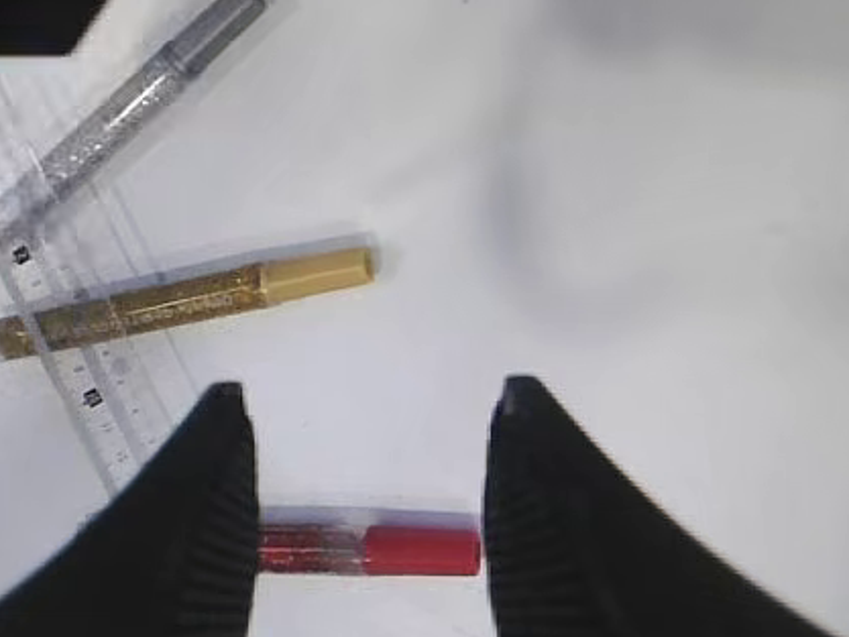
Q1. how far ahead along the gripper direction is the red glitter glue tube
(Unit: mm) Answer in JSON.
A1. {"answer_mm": 130}

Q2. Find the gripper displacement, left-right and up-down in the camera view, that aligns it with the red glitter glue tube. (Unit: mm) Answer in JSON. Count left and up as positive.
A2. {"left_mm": 19, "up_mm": -147}

